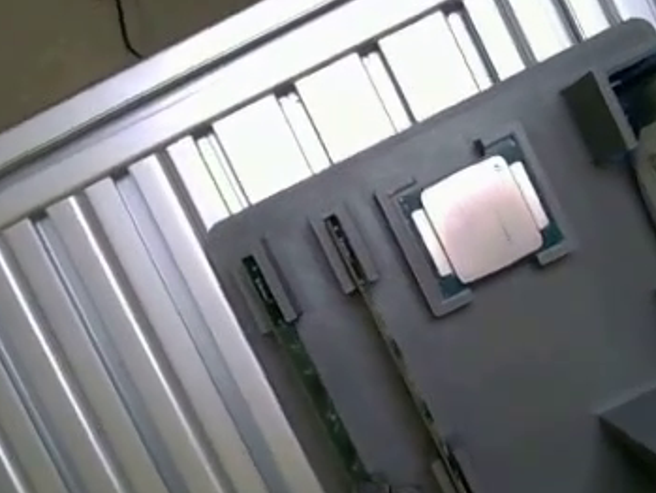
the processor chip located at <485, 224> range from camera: 29.6 centimeters
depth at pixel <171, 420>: 32.2 centimeters
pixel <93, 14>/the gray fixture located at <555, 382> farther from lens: pixel <93, 14>
